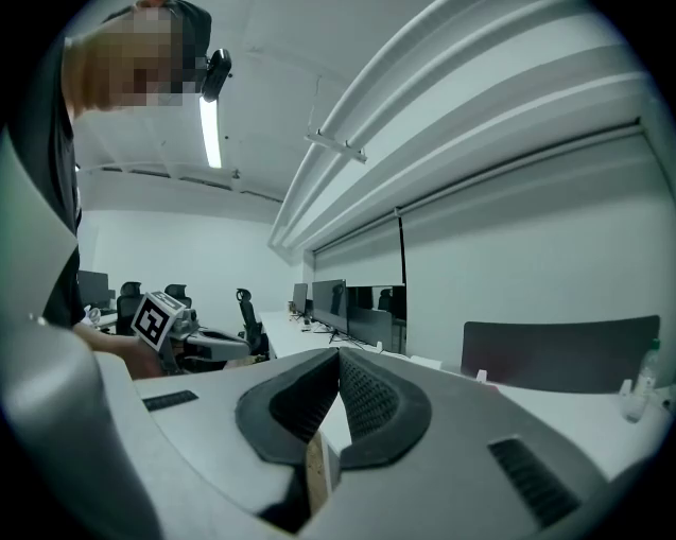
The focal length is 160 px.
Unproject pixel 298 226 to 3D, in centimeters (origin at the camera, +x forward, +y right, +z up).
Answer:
(256.7, -65.3, 72.3)

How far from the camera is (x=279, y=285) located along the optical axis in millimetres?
3151

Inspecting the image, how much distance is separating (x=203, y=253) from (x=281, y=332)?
244.5 cm

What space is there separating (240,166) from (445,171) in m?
3.24

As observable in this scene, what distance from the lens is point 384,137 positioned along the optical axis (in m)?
0.94

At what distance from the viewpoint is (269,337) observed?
123.1cm

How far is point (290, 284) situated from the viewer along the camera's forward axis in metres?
3.27

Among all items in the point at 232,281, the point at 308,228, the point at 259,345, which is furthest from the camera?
the point at 232,281

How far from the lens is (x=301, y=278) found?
2.70 m

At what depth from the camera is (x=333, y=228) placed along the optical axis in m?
1.76

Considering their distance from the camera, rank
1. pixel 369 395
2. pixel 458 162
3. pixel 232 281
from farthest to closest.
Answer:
pixel 232 281
pixel 458 162
pixel 369 395

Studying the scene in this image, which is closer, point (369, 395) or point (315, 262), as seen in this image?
point (369, 395)

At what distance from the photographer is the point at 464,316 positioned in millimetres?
761

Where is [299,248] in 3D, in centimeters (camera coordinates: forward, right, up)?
(289.7, -70.7, 39.2)

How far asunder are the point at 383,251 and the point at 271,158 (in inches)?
98.24

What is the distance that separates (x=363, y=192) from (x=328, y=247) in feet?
3.65

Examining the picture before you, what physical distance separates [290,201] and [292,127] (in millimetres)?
1252

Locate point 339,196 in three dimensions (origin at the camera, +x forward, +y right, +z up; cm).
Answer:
(145.6, 0.9, 70.5)

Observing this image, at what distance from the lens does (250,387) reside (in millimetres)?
50

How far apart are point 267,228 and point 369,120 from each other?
3.10 metres

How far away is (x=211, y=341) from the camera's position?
0.628 feet

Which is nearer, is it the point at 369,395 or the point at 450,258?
the point at 369,395

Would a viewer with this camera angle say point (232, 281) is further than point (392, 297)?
Yes
